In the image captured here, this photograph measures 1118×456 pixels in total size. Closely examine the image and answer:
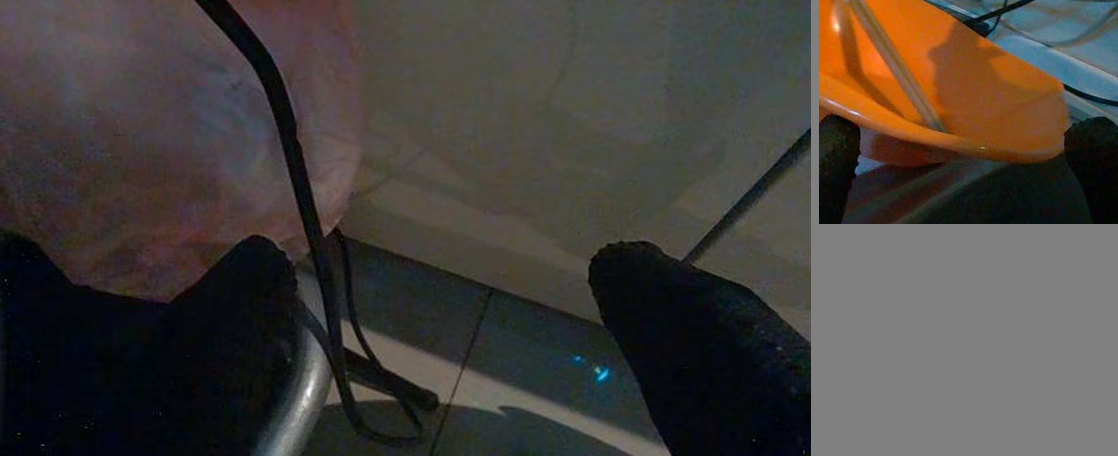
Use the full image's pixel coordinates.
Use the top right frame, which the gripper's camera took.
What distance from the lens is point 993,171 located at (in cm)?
22.0

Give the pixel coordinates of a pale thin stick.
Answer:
(873, 30)

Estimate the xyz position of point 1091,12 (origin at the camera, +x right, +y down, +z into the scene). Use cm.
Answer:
(14.4, -11.8, 38.1)

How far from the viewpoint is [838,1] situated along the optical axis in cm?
18.3

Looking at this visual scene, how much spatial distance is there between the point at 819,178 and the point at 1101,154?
72 mm

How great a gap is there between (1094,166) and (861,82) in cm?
14.6

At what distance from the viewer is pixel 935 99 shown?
0.701 feet

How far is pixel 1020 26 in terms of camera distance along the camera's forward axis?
447mm

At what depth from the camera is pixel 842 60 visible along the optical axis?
0.191 metres

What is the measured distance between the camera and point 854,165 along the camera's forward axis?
9.0 cm

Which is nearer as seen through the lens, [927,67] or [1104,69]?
[927,67]

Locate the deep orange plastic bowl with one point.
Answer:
(891,73)

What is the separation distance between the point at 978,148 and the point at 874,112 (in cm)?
3.6

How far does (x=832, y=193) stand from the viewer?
74mm

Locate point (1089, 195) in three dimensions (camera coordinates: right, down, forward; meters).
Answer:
(0.034, 0.023, 0.092)

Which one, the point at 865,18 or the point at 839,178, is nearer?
the point at 839,178

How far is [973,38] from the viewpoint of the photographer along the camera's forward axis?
0.234 meters

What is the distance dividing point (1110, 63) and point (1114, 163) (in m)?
0.340

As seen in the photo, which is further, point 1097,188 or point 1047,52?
point 1047,52
